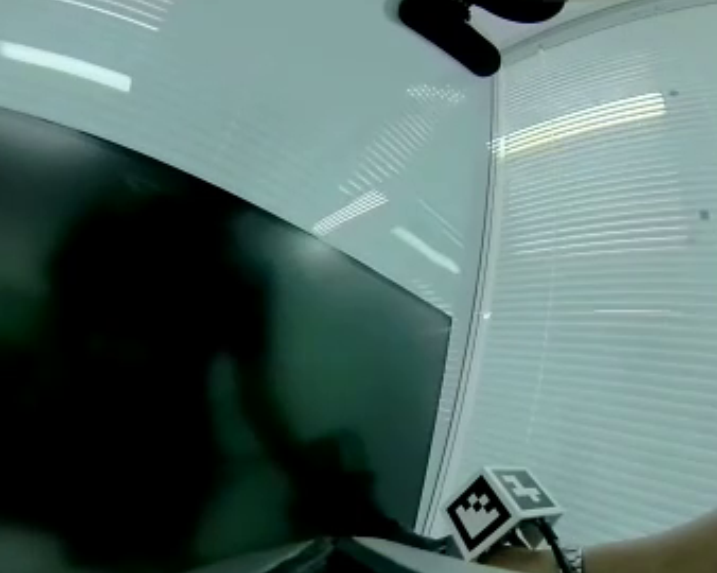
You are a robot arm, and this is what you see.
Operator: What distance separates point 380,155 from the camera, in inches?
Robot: About 25.6 inches
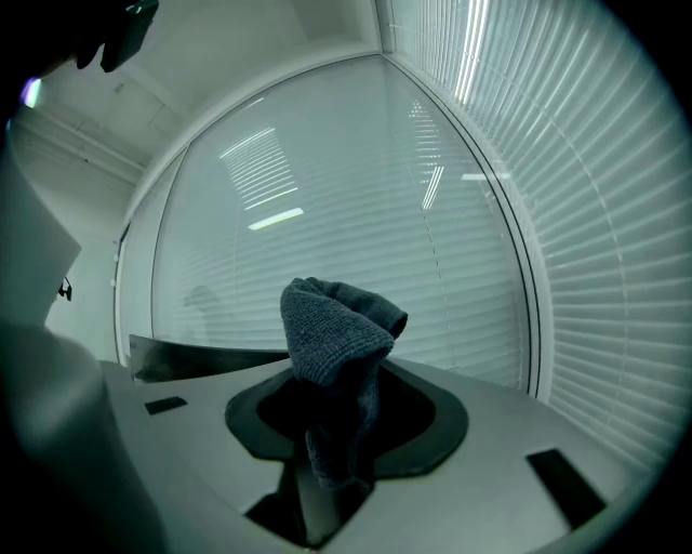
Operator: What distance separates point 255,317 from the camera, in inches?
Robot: About 13.3 inches
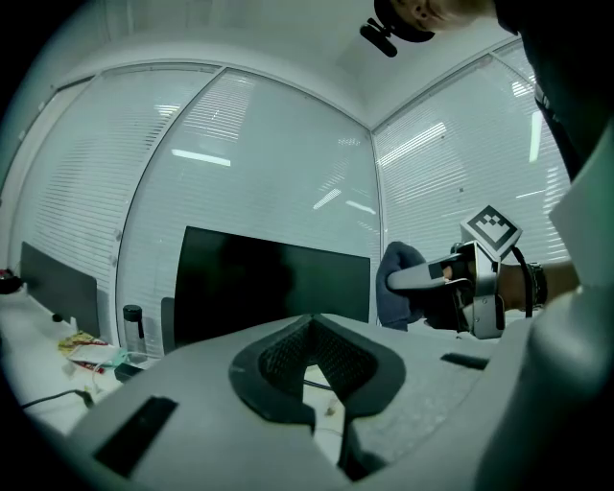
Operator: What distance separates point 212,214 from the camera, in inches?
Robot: About 18.8 inches
